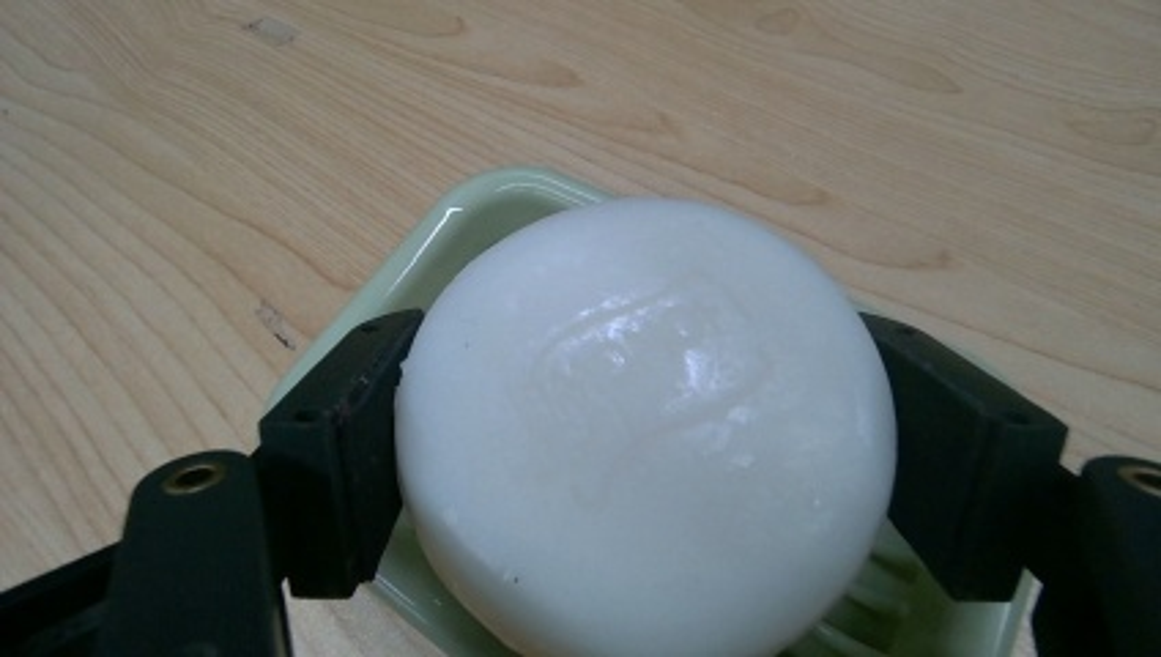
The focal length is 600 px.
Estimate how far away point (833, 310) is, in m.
0.077
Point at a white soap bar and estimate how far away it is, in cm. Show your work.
Pixel: (647, 417)
Edges: (398, 428), (894, 428)
Span in the image = 894 - 398 = 496 px
Real span ~ 6.2 cm
Distance from the camera = focal length * real span / span in the image = 600 * 6.2 / 496 = 7.5 cm
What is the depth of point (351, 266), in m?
0.161
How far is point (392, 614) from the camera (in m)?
0.119
